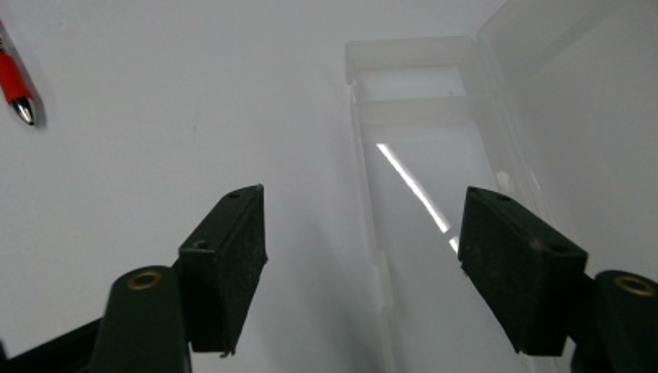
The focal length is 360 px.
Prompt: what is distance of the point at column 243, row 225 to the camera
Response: 82 mm.

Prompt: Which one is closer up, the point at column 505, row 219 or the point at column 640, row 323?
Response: The point at column 640, row 323.

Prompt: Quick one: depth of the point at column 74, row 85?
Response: 202 mm.

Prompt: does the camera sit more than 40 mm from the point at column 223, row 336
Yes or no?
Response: Yes.

